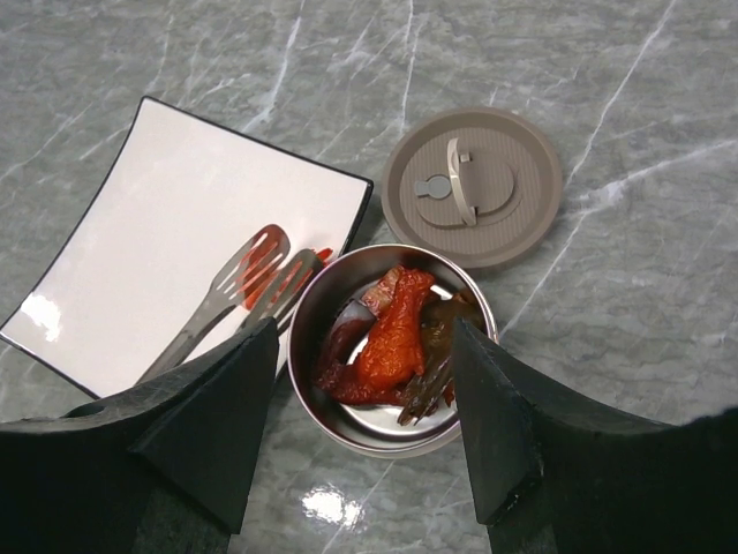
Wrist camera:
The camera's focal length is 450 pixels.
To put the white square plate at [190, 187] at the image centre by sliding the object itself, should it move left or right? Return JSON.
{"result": "right"}
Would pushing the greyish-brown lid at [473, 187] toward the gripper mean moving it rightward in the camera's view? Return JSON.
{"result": "no"}
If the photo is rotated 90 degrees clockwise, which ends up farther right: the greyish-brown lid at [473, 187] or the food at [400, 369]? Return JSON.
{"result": "the greyish-brown lid"}
